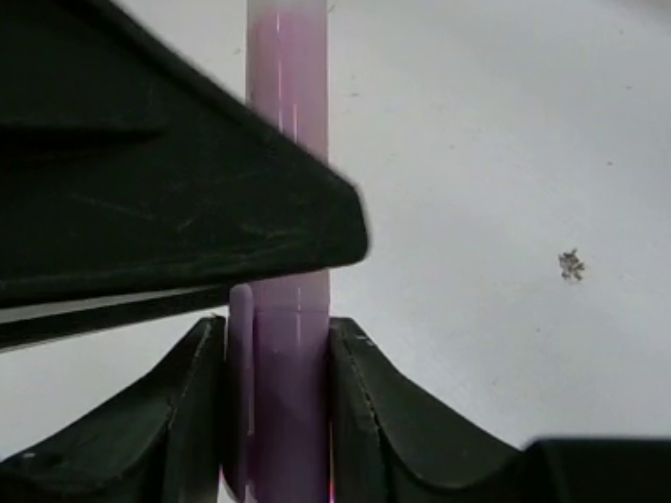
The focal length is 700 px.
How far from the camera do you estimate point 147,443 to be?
0.078 m

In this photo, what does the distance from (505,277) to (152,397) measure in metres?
0.338

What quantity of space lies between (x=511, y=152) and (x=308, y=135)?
36.0cm

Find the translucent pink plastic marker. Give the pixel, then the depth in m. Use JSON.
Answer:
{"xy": [288, 71], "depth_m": 0.134}

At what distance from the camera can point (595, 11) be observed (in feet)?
1.818

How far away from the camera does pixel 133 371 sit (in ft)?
1.249

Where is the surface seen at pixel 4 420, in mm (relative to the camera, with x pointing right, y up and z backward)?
(-180, -93, -365)

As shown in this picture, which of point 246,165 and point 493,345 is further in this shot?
point 493,345

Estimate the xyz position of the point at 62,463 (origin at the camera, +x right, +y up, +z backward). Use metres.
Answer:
(-0.029, -0.022, -0.071)

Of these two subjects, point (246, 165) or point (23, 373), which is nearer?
point (246, 165)

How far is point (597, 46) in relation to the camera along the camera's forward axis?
1.737ft

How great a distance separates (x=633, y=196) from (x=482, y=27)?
0.190 metres

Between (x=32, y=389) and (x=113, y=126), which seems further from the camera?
(x=32, y=389)

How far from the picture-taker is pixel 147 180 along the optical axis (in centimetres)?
9.4

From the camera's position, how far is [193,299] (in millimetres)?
113

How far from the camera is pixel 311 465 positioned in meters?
0.124

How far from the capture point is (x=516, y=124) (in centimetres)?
48.4

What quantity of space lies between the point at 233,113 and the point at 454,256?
33.2 cm
